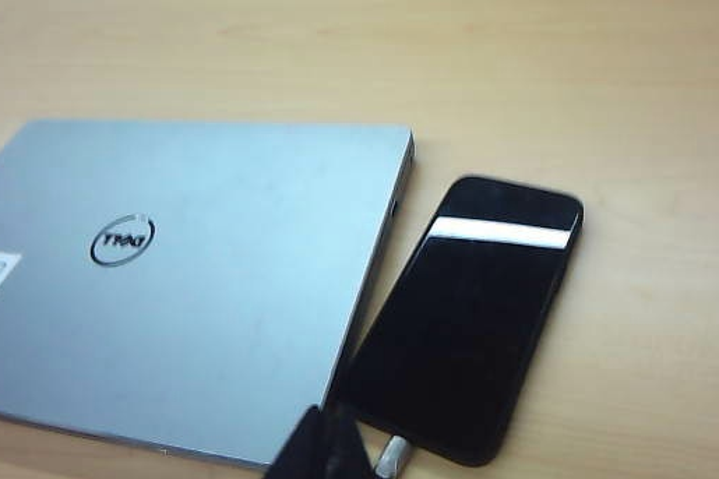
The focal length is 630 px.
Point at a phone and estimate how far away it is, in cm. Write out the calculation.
Pixel: (437, 367)
Edges: (395, 285), (537, 338)
Apparent size = √((537 − 395)² + (338 − 285)²) = 152 px
Actual size ≈ 7.9 cm
Depth = focal length × actual size ÷ apparent size = 630 × 7.9 ÷ 152 = 32.7 cm
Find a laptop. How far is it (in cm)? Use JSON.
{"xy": [175, 312], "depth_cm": 34.6}
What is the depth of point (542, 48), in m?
0.494
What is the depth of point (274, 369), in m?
0.309
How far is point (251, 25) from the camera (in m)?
0.607
